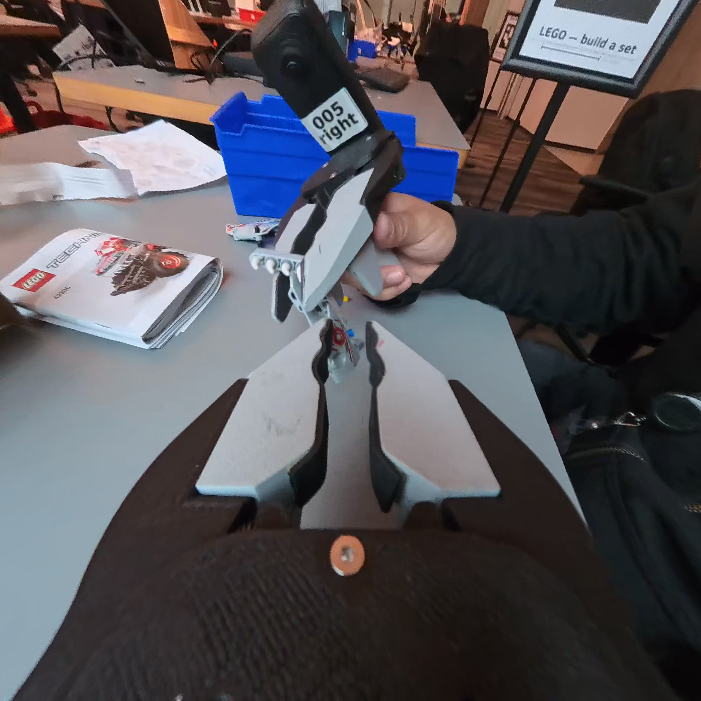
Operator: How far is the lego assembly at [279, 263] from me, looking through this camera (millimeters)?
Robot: 150 millimeters
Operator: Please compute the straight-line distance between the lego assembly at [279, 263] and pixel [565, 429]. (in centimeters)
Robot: 28.4 centimeters
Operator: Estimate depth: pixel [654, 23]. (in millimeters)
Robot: 478 millimeters
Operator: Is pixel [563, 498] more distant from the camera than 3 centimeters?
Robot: yes
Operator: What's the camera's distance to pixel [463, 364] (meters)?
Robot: 0.252 meters
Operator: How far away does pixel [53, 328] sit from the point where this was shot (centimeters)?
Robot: 22.4 centimeters
